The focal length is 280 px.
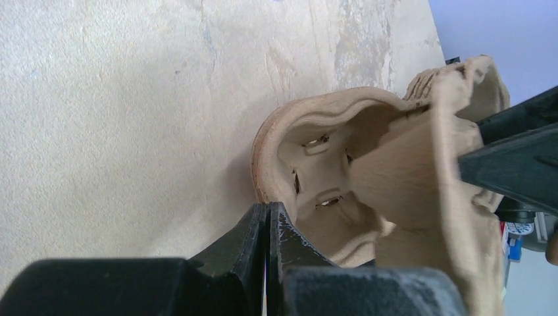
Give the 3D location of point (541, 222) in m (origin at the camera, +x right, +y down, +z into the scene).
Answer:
(0.969, 0.230, 1.050)

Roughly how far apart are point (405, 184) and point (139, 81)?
160mm

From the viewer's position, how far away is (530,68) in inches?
19.24

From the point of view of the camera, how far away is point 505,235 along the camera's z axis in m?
0.684

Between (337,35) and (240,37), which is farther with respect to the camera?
(337,35)

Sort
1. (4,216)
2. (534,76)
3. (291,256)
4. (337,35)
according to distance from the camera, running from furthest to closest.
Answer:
1. (534,76)
2. (337,35)
3. (4,216)
4. (291,256)

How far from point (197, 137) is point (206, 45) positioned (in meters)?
0.066

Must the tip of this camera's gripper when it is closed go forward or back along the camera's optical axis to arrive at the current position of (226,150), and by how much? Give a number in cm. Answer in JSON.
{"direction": "forward", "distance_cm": 5.6}

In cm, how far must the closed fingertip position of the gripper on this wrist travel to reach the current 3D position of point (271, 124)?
4.4

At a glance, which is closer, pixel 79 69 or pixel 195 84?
pixel 79 69

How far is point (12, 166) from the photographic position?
0.128m

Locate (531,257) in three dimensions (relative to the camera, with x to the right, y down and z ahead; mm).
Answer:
(1149, 448, 1296)

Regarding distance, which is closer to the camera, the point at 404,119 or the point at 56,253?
the point at 56,253

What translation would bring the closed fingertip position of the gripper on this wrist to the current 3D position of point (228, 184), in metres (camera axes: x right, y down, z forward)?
(-0.032, -0.008, 0.056)

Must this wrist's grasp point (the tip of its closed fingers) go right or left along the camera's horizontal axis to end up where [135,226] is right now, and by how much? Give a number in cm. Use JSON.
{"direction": "left", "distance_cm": 7.7}

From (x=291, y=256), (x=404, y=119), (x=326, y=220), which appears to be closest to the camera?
(x=291, y=256)

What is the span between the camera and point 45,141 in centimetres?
13.7

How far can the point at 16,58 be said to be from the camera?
13.1 centimetres

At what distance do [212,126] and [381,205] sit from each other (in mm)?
121

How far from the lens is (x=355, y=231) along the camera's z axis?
0.637 feet

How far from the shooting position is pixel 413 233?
0.147m

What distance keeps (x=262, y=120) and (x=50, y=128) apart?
0.440 ft

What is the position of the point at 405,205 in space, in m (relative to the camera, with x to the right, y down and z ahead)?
(0.064, 0.023, 0.146)

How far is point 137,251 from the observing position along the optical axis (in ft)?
0.531

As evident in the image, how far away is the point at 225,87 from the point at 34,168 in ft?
0.393

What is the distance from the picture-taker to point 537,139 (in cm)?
13.3

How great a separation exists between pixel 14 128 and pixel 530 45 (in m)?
0.660
